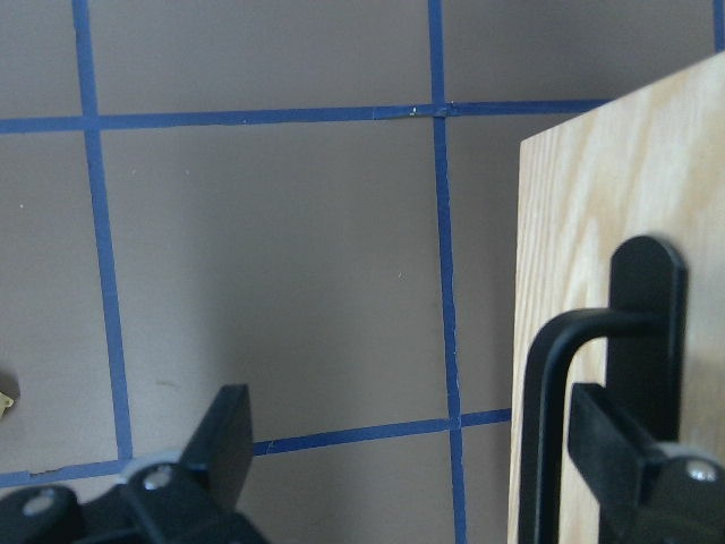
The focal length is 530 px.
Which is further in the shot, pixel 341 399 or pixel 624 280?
pixel 341 399

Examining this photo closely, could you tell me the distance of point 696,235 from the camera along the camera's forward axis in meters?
0.159

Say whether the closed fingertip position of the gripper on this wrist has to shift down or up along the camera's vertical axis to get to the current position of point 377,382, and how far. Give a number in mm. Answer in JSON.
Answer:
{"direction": "down", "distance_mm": 44}

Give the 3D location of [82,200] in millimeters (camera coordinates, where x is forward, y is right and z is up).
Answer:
(353, -193, 47)

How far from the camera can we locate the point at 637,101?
0.184 metres

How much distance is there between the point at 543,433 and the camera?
14.8cm

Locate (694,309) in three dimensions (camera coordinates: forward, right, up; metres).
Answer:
(0.167, 0.102, -0.013)

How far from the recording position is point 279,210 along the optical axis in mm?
373

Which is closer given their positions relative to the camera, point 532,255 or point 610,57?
point 532,255

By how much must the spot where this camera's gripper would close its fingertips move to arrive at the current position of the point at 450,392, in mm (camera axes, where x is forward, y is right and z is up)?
(241, 48, -54)

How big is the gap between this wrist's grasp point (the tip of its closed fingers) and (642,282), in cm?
9.2

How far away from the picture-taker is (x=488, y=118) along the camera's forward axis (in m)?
0.393

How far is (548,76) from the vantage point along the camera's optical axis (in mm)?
399

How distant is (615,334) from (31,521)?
0.159m

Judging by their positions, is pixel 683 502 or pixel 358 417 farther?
pixel 358 417

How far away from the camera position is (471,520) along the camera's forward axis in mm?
410

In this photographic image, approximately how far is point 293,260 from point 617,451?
0.941 ft

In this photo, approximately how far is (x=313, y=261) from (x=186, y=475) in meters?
0.281

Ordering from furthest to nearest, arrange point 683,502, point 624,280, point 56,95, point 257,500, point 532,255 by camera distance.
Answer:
1. point 257,500
2. point 56,95
3. point 532,255
4. point 624,280
5. point 683,502

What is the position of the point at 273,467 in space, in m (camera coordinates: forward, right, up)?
(0.383, -0.071, -0.143)

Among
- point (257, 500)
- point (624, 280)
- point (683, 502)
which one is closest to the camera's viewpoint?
point (683, 502)

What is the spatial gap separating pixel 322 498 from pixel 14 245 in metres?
0.275

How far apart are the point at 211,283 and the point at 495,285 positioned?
0.208 meters

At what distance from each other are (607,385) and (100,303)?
0.318 m

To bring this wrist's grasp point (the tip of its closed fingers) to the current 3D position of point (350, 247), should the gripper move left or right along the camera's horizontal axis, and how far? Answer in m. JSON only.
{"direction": "left", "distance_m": 0.027}

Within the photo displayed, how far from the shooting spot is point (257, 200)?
0.371 meters

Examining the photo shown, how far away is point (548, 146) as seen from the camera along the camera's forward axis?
25.1cm
